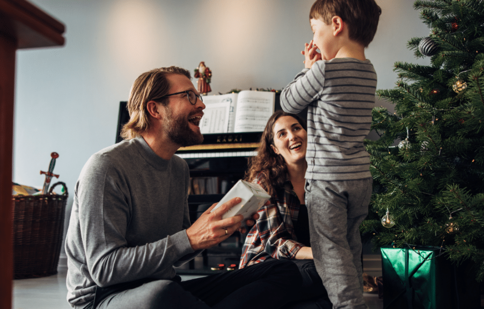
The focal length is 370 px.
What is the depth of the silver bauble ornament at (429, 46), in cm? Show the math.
Endpoints: (421, 39), (436, 53)
Physical span: about 10.1 cm
Apparent span = sqrt((436 - 421)^2 + (53 - 39)^2) = 21 px
Depth = focal length * physical span / apparent span = 370 * 10.1 / 21 = 178.0 cm
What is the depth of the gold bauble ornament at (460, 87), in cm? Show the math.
Endpoints: (453, 90), (465, 82)
Physical span: about 6.8 cm
Apparent span = sqrt((465 - 453)^2 + (90 - 82)^2) = 14 px
Depth = focal length * physical span / apparent span = 370 * 6.8 / 14 = 179.7 cm
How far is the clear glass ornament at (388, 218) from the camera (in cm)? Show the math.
Endpoints: (388, 208), (388, 228)
Physical span: about 9.1 cm
Apparent span = 228 - 208 = 20 px
Depth = focal length * physical span / apparent span = 370 * 9.1 / 20 = 168.3 cm
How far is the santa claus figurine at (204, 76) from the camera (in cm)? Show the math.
Endpoints: (203, 61), (203, 94)
Physical span: about 26.8 cm
Apparent span = 94 - 61 = 33 px
Depth = focal length * physical span / apparent span = 370 * 26.8 / 33 = 300.5 cm
